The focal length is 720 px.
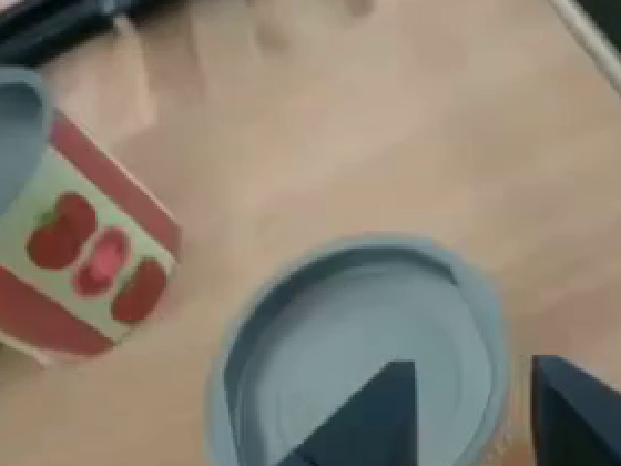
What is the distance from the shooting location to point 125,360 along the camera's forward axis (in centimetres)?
22.0

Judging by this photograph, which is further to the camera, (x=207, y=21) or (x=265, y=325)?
(x=207, y=21)

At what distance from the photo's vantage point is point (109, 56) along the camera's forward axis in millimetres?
573

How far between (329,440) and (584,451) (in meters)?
0.03

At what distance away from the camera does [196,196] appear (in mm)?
248

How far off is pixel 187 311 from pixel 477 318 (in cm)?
11.0

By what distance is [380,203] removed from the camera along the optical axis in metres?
0.22

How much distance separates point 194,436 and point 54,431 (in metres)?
0.05

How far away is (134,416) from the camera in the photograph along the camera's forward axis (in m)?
0.21

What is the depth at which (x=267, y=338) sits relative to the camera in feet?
0.50

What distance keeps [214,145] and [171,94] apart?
27.2cm

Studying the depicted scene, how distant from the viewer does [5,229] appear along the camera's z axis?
0.18 metres

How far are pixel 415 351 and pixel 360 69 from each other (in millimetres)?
134

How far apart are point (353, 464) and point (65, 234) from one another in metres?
0.14

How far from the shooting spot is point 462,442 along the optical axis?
0.12m

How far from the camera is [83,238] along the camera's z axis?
19.1 cm

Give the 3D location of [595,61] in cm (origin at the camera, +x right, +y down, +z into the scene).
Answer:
(8.7, -5.2, 21.1)

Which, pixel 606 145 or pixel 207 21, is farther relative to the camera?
pixel 207 21

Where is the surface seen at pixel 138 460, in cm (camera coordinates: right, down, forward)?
(-4.6, 6.2, 19.9)

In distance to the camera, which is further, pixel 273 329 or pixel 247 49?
pixel 247 49

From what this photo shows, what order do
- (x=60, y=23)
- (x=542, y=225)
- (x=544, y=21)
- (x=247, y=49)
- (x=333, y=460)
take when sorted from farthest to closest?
(x=60, y=23) > (x=247, y=49) > (x=544, y=21) > (x=542, y=225) > (x=333, y=460)

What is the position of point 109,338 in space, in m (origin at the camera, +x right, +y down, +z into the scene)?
(-0.056, 0.030, 0.212)

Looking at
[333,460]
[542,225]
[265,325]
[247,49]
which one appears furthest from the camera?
[247,49]
